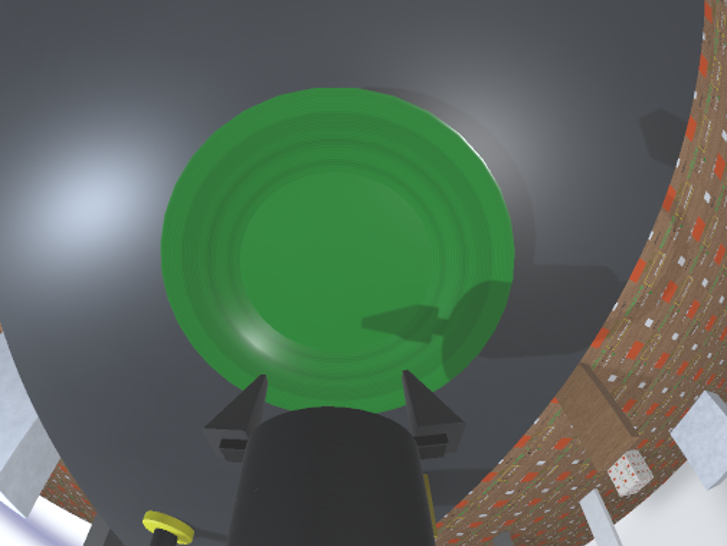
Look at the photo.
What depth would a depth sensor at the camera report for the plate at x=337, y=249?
Depth: 188 mm.
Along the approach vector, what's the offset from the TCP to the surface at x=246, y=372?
I'd say 35 mm.
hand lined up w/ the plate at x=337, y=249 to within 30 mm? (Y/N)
N
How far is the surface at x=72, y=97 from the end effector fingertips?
Close to 252 mm.
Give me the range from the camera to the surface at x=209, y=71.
Somewhere near 137 mm.
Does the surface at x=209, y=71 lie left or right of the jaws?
Left, judging by the image.
